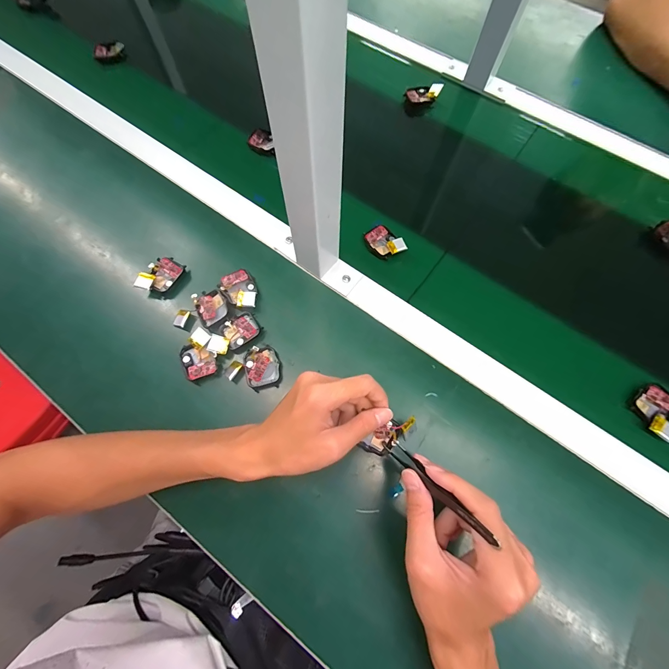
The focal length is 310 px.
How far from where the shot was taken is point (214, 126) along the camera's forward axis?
20.03 inches

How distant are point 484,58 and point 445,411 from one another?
536 millimetres

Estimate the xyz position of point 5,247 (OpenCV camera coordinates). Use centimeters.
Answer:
(-43.4, -11.5, 40.8)

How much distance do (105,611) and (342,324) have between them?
455 mm

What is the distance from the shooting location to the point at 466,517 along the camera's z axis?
0.223 meters

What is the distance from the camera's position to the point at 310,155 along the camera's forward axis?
0.228 meters

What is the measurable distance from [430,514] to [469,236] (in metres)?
0.832

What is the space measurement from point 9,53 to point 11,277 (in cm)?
57.4

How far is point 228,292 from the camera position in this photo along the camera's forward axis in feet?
1.247

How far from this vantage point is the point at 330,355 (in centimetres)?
37.3

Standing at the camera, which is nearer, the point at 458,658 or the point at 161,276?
the point at 458,658

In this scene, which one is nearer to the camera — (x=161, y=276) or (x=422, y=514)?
(x=422, y=514)

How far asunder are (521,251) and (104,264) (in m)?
1.015

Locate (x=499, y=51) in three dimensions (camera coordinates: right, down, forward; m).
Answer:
(0.246, -0.423, 0.462)

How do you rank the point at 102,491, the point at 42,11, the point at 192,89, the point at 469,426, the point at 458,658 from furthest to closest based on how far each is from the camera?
the point at 192,89 > the point at 42,11 > the point at 469,426 > the point at 102,491 > the point at 458,658

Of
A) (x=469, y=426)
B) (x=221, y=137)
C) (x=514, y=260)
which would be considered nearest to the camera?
(x=469, y=426)

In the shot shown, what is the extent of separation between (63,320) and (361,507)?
1.325 ft

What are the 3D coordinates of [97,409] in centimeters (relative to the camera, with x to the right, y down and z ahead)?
(-25.9, 8.1, 33.7)

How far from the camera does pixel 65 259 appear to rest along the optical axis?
0.399m

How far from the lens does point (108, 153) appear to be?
45.0 centimetres

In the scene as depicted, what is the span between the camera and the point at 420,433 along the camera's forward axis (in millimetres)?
337

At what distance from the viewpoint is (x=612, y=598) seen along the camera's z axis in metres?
0.289
